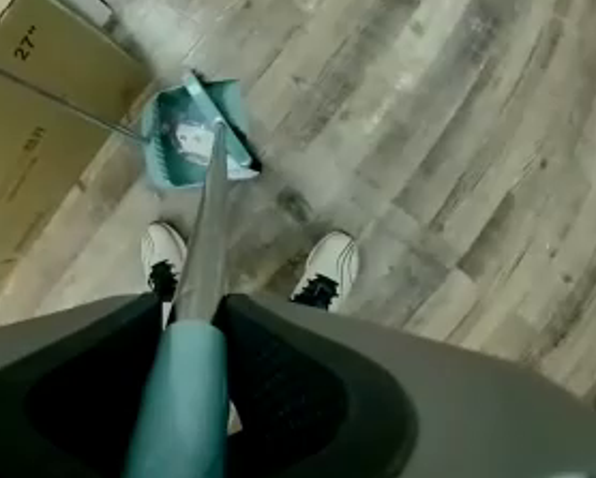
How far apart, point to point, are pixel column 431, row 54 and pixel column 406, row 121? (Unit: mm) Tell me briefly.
Just about 169 mm.

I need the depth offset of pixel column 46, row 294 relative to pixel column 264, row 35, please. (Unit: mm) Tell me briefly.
by 122 mm

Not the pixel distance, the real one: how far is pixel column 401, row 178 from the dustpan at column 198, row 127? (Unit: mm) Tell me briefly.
Just about 466 mm.

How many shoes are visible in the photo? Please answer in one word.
Two

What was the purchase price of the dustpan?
The purchase price of the dustpan cannot be determined from the photo.

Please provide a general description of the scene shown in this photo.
The photo looks down at a wood-patterned floor, where a broom and a dustpan are being used to gather debris. A person's shoes are visible on the floor, and the dark jaws of a gripper extend into the lower part of the view around a pole with a teal grip. A cardboard box stands at the left.

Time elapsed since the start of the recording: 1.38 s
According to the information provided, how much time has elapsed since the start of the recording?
The elapsed time since the start of the recording is 1.38 s.

